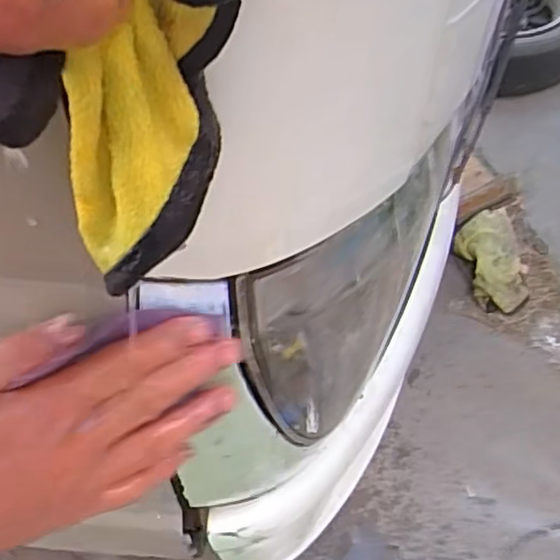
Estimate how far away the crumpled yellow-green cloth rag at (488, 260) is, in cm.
145.0
